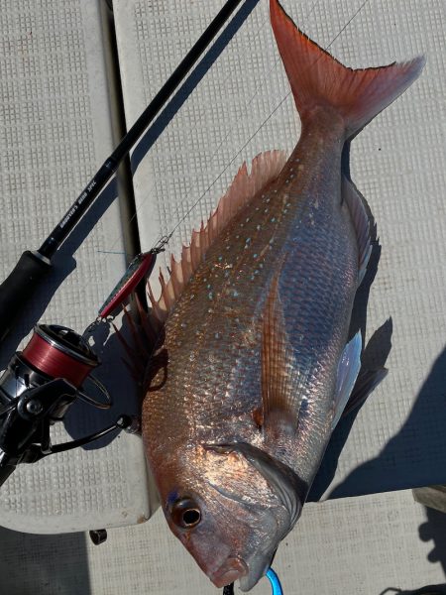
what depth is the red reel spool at ~53.9 cm
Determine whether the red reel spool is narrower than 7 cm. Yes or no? Yes
